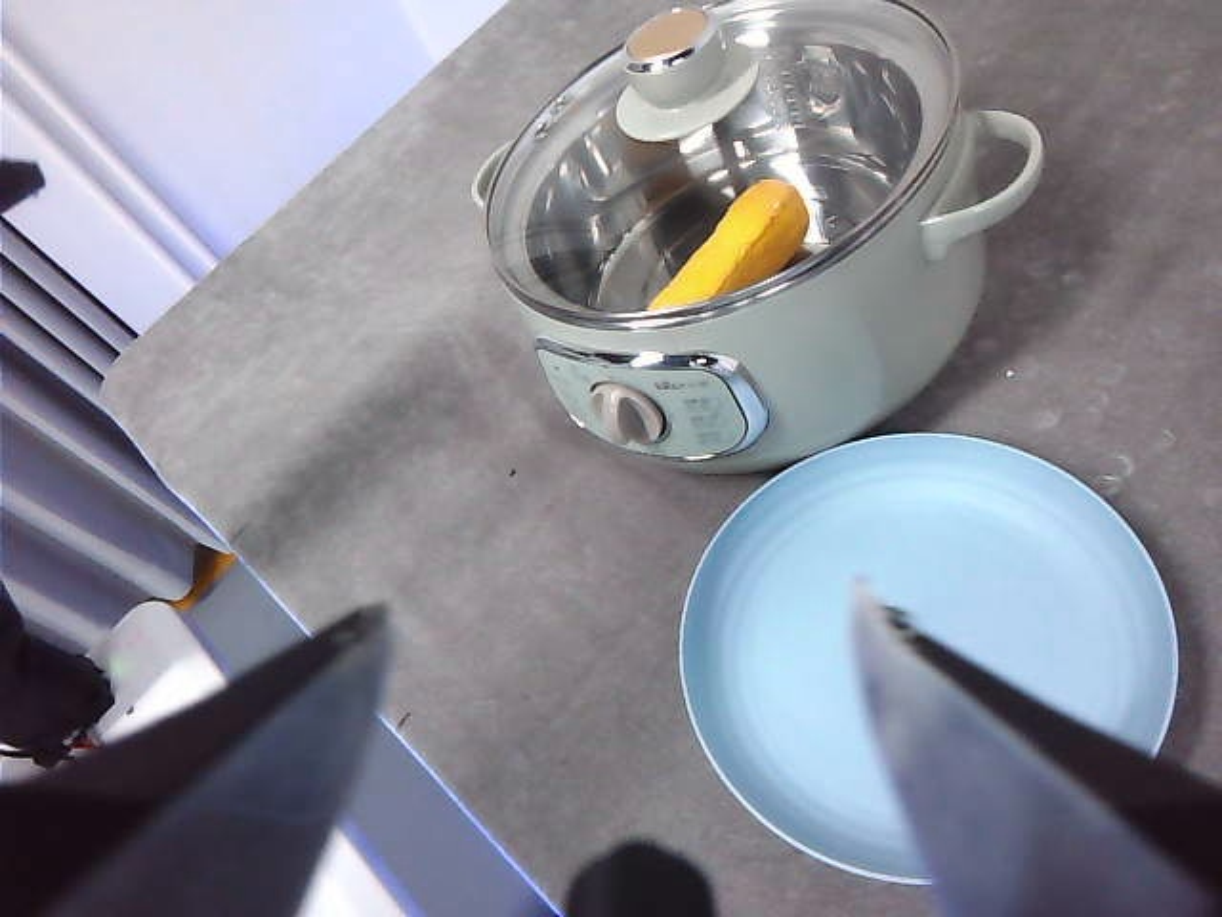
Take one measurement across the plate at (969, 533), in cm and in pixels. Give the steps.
True size ≈ 20.1 cm
Edge pixels: (711, 758), (1124, 523)
Size in pixels = √((1124 - 711)² + (758 - 523)²) = 475 px
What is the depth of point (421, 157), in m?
0.82
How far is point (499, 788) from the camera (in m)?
0.42
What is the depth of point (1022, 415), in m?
0.44
